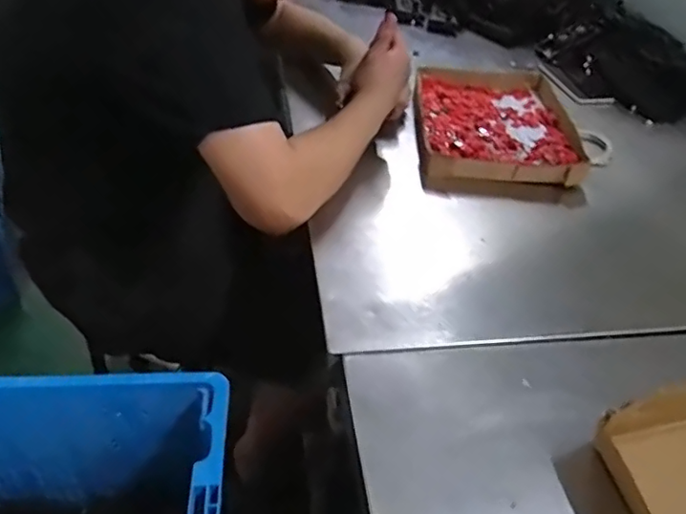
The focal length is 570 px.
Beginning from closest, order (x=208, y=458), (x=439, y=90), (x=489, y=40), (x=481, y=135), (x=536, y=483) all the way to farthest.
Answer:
(x=536, y=483) < (x=208, y=458) < (x=481, y=135) < (x=439, y=90) < (x=489, y=40)

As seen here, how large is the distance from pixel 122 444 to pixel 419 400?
0.478 metres

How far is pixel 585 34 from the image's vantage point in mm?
1133

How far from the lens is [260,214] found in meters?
0.628

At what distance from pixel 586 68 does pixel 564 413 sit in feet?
2.774

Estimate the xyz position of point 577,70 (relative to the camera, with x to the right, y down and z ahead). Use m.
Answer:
(0.465, -0.370, 1.124)

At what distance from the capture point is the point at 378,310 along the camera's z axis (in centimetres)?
60.2

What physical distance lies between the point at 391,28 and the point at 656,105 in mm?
552

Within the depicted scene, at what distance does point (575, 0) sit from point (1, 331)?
1.582 meters

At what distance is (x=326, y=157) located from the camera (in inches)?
25.72

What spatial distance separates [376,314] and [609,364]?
0.749ft

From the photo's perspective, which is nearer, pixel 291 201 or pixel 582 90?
pixel 291 201

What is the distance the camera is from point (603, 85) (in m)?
1.087

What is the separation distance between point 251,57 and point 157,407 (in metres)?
0.513

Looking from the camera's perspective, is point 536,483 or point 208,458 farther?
point 208,458

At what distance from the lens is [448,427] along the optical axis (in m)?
0.493

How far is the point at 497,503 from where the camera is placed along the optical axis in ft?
1.439

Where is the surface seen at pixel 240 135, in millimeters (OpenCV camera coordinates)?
(-106, -126, 587)

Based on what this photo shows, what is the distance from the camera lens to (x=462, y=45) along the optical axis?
1.227 metres

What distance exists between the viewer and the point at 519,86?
100.4 cm

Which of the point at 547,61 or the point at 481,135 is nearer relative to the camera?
the point at 481,135

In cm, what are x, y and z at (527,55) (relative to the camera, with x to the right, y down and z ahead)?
(38.4, -41.8, 117.8)

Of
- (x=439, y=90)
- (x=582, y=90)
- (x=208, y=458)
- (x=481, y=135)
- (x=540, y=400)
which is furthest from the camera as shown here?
(x=582, y=90)
